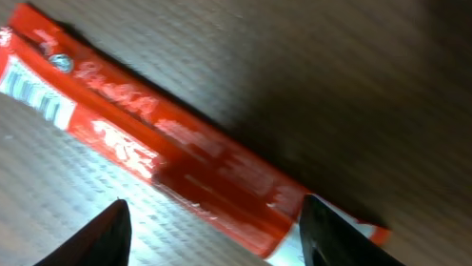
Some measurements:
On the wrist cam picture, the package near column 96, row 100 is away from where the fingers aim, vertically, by 30 millimetres up.
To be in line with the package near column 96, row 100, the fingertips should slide 39 millimetres left.
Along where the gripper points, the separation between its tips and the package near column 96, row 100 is 27 millimetres.
